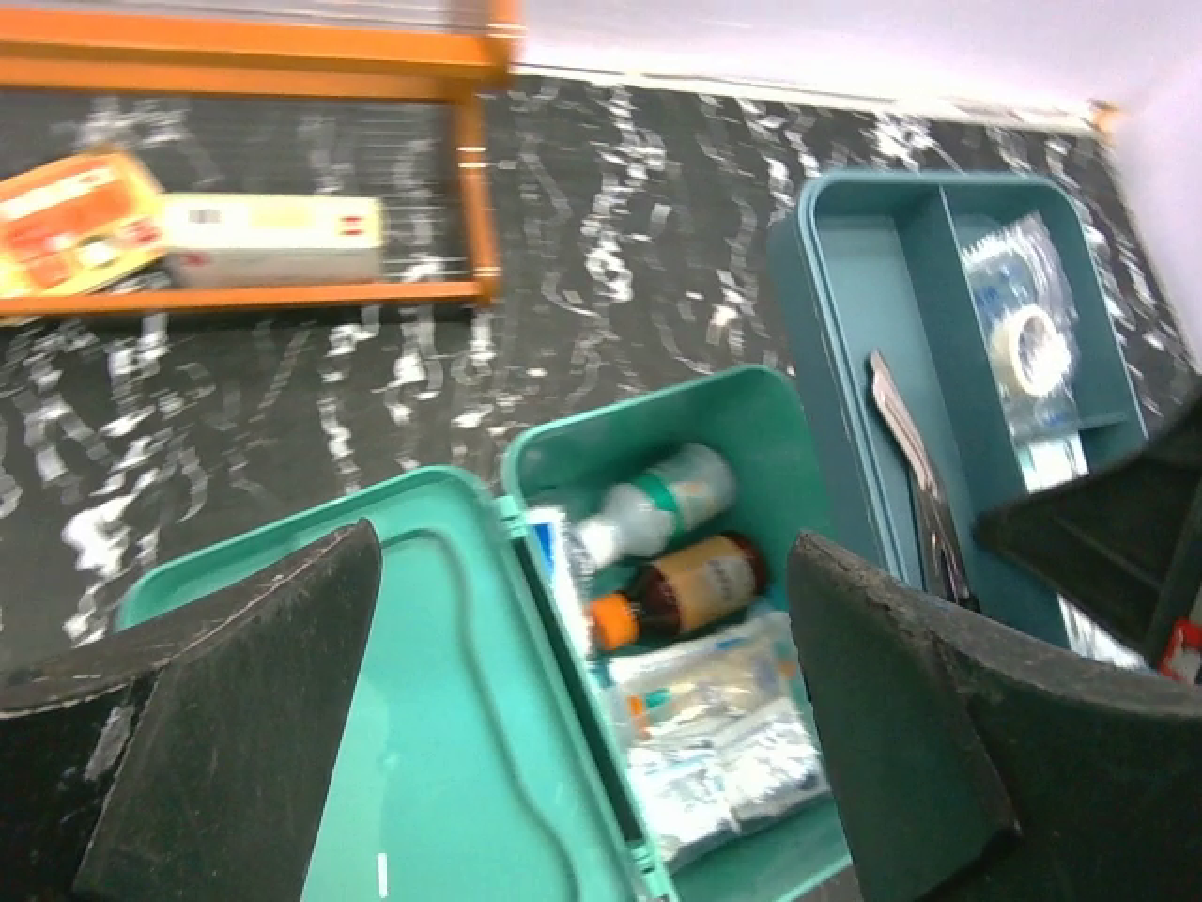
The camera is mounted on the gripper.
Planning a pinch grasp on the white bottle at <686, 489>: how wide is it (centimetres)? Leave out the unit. 4.0
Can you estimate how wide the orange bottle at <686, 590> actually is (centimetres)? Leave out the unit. 4.2
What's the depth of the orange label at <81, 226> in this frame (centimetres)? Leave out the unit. 41.6
